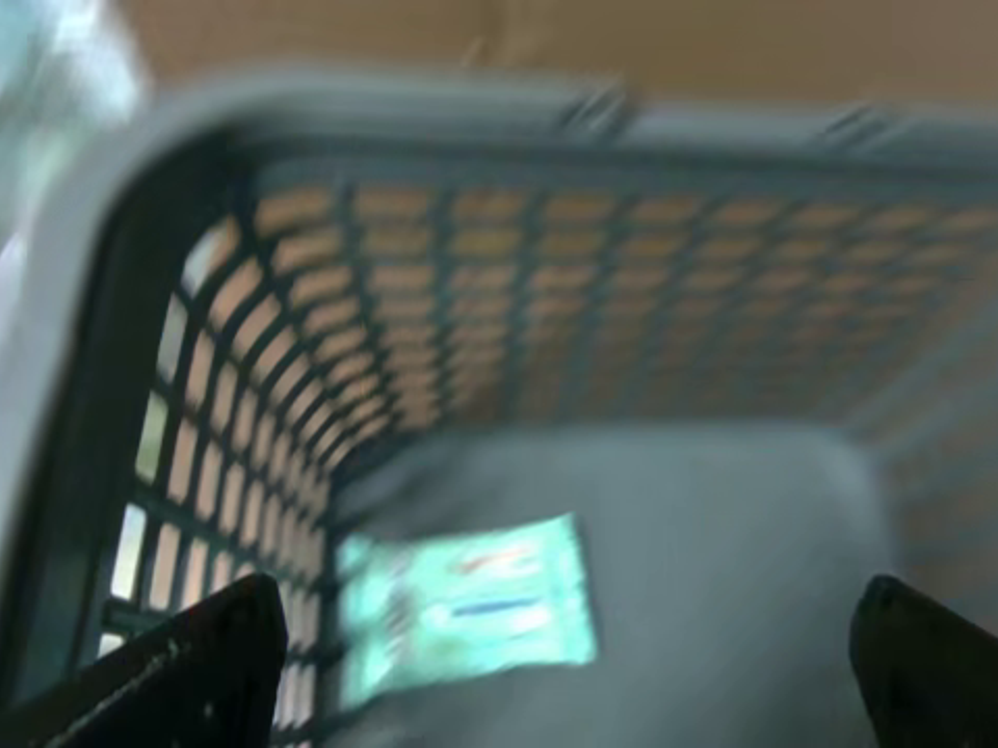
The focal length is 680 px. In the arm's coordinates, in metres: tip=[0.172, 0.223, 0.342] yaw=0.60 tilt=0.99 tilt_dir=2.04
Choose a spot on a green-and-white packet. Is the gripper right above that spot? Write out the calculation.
Green-and-white packet: at (466, 603)
Spot straight below the gripper: (446, 718)
Error right in the image ≈ 0.005 m
Error up in the image ≈ 0.059 m
Image right, in the arm's axes = (cos(yaw), sin(yaw)) = (cos(0.60), sin(0.60)) = (0.825, 0.565)
Image up, in the arm's axes = (-sin(yaw), cos(yaw)) = (-0.565, 0.825)
Move = error right * image right + error up * image up = 0.005 * (0.825, 0.565) + 0.059 * (-0.565, 0.825) = (-0.029, 0.051) m
Goal = tip + move = (0.172, 0.223) + (-0.029, 0.051) = (0.143, 0.274) m
Distance to move = sqrt((-0.029)^2 + 0.051^2) = 0.059 m
Lined up (within 0.02 m)? 0.059 >= 0.02, so no
